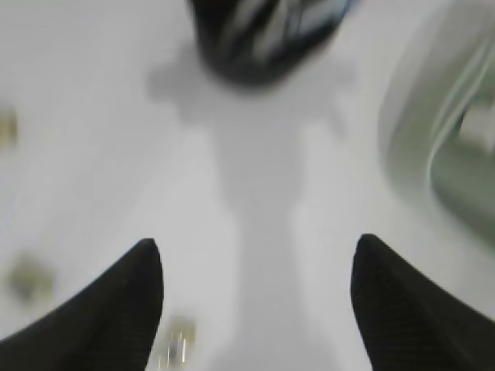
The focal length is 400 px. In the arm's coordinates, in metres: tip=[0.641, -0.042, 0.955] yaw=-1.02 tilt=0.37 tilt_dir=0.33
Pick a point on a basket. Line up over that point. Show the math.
Basket: at (468, 155)
Where the gripper would land: (236, 200)
Gap right in the image ≈ 0.180 m
Gap up in the image ≈ 0.033 m
Image right, in the arm's axes = (cos(yaw), sin(yaw)) = (cos(-1.02), sin(-1.02)) = (0.523, -0.852)
Image up, in the arm's axes = (-sin(yaw), cos(yaw)) = (0.852, 0.523)
Move = gap right × image right + gap up × image up = 0.180 × (0.523, -0.852) + 0.033 × (0.852, 0.523) = (0.122, -0.136) m
Target = tip + move = (0.641, -0.042) + (0.122, -0.136) = (0.763, -0.178) m
Distance to move = √(0.122² + (-0.136)²) = 0.183 m
Lined up before moving (within 0.02 m)? 0.183 ≥ 0.02, so no
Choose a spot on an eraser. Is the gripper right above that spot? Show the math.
Eraser: at (175, 340)
Where the gripper would land: (236, 200)
Gap right in the image ≈ -0.045 m
Gap up in the image ≈ -0.102 m
Image right, in the arm's axes = (cos(yaw), sin(yaw)) = (cos(-1.02), sin(-1.02)) = (0.523, -0.852)
Image up, in the arm's axes = (-sin(yaw), cos(yaw)) = (0.852, 0.523)
Move = gap right × image right + gap up × image up = -0.045 × (0.523, -0.852) + (-0.102) × (0.852, 0.523) = (-0.110, -0.015) m
Target = tip + move = (0.641, -0.042) + (-0.110, -0.015) = (0.531, -0.057) m
Distance to move = √((-0.110)² + (-0.015)²) = 0.111 m
Lined up (within 0.02 m)? 0.111 ≥ 0.02, so no
